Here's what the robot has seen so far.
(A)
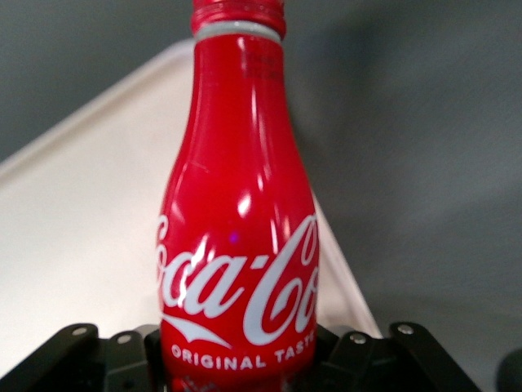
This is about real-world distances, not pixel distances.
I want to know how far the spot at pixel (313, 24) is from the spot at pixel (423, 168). 9.5 cm
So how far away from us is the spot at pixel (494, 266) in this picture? 15.9 cm
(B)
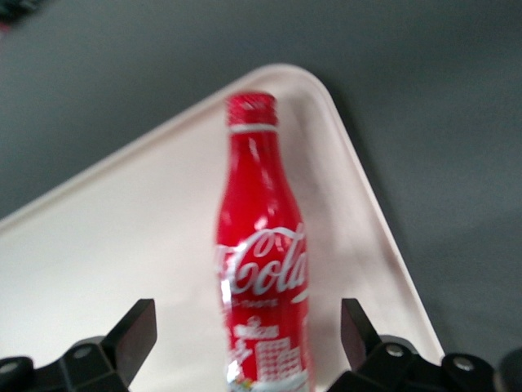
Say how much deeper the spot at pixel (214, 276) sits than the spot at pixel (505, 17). 5.7 cm
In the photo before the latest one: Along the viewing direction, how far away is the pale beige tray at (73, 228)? 21.2 cm
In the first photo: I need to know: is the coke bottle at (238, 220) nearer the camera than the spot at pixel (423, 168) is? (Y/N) Y
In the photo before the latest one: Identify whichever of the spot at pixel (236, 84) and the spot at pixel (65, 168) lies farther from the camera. the spot at pixel (65, 168)
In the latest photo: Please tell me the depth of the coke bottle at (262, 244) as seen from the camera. 16.4 cm
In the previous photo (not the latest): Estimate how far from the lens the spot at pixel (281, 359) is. 8.6 cm
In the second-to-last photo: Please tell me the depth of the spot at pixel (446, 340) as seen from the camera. 16.8 cm
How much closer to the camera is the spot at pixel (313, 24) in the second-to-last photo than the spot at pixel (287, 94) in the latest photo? 4.1 cm
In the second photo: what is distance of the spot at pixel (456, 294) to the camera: 18.8 cm
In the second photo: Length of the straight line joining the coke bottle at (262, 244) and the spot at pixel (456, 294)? 12.4 cm
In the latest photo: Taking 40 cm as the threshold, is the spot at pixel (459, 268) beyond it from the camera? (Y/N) N
